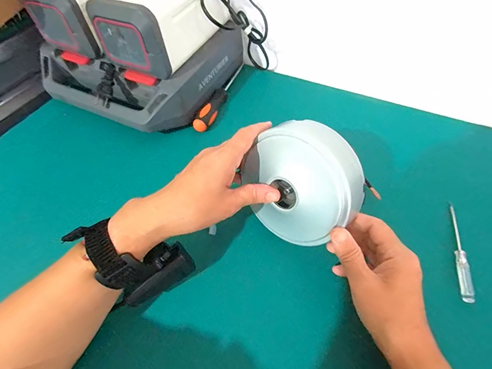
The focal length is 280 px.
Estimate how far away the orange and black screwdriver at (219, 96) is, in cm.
47.2
